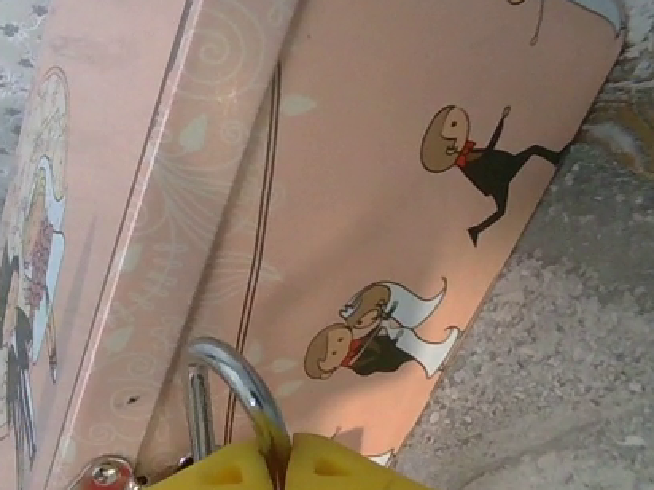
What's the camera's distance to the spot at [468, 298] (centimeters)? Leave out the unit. 14.2
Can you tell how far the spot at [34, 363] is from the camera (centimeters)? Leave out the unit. 14.5
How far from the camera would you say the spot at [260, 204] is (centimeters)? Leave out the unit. 10.3
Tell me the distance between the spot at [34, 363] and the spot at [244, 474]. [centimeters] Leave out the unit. 8.8
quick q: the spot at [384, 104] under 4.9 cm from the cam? Nope
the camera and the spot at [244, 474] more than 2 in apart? Yep
